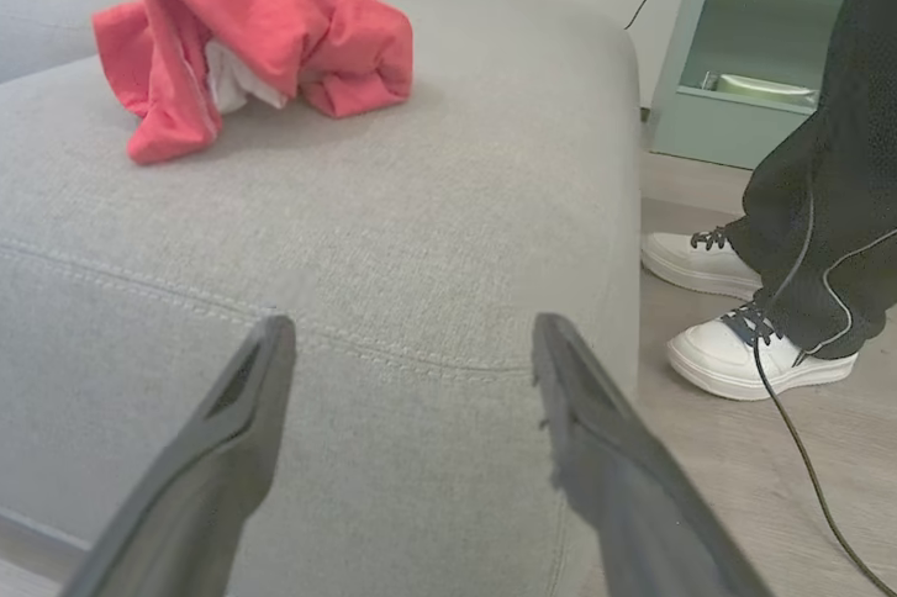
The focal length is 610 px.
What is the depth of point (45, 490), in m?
0.378
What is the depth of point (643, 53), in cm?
148.5
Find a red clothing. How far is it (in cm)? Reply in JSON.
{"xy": [321, 40], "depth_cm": 38.2}
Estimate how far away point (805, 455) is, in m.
0.694
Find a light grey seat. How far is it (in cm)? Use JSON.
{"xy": [36, 280], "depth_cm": 31.3}
